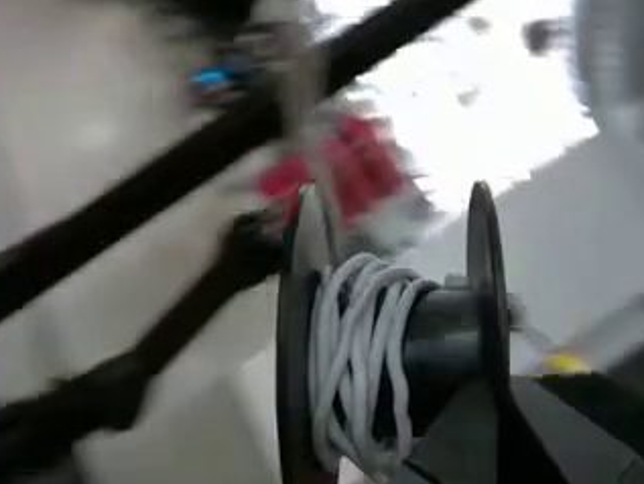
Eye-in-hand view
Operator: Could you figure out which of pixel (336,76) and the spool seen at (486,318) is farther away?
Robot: Pixel (336,76)
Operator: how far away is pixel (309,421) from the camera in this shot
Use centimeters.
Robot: Approximately 11.5cm
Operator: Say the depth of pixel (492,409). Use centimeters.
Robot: Approximately 8.5cm
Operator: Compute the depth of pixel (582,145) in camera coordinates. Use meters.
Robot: Approximately 3.542m
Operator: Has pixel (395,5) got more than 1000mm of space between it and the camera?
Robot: No
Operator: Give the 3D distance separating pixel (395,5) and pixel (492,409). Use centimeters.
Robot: Approximately 50.6cm
